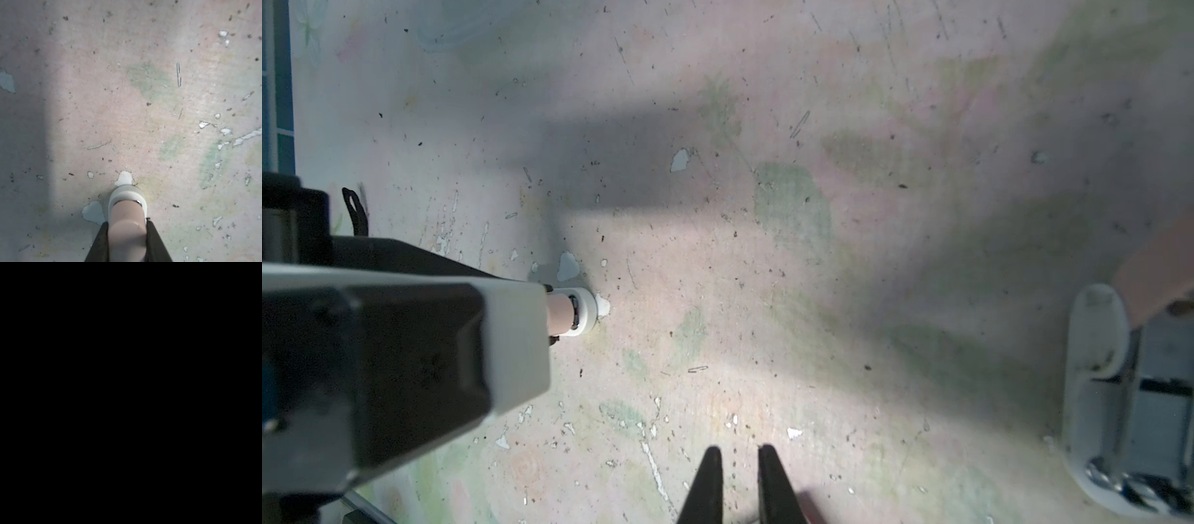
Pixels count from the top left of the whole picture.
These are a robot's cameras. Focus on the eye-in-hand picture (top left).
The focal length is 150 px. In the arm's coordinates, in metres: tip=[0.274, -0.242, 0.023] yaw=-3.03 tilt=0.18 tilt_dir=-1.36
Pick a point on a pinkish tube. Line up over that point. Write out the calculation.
Pinkish tube: pixel (127, 204)
Where the gripper would land: (124, 228)
Gap right in the picture ≈ 0.001 m
Gap up in the picture ≈ 0.019 m
Picture right, in the arm's axes = (cos(yaw), sin(yaw)) = (cos(-3.03), sin(-3.03)) = (-0.994, -0.111)
Picture up, in the arm's axes = (-sin(yaw), cos(yaw)) = (0.111, -0.994)
Move = gap right × picture right + gap up × picture up = 0.001 × (-0.994, -0.111) + 0.019 × (0.111, -0.994) = (0.001, -0.019) m
Goal = tip + move = (0.274, -0.242) + (0.001, -0.019) = (0.275, -0.261) m
Distance to move = √(0.001² + (-0.019)²) = 0.019 m
Lined up before moving (within 0.02 m)? 0.019 < 0.02, so yes
